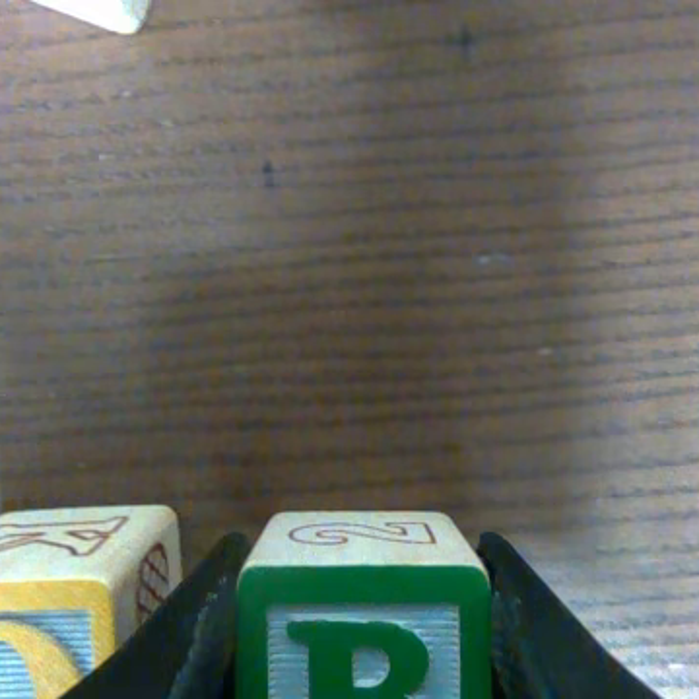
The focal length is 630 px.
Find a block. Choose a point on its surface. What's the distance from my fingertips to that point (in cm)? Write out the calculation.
Where the fingertips would meet: pixel (346, 573), depth ≈ 9.5 cm
Block: pixel (362, 600), depth ≈ 7.1 cm
Ahead = object depth - fingertip depth = 7.1 - 9.5 = -2.4 cm
Right of the fingertips ≈ 0.2 cm
Down from the fingertips ≈ -0.6 cm
Straight-line distance = √(ahead² + right² + down²) = √((-2.4)² + 0.2² + (-0.6)²) = 2.5 cm
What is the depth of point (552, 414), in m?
0.103
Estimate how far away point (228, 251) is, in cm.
10.1
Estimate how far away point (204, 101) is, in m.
0.100
